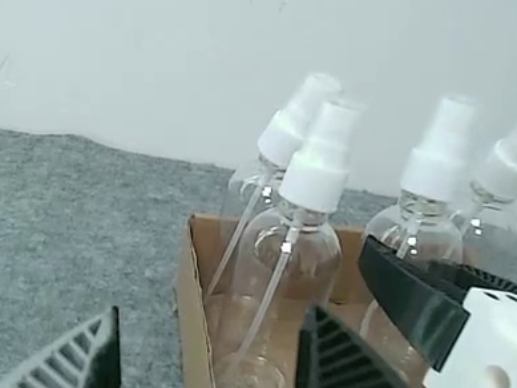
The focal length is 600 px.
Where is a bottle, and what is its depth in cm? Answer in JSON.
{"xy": [287, 250], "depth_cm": 23.8}
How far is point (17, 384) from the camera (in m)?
0.101
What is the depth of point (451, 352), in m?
0.210
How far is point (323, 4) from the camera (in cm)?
41.5
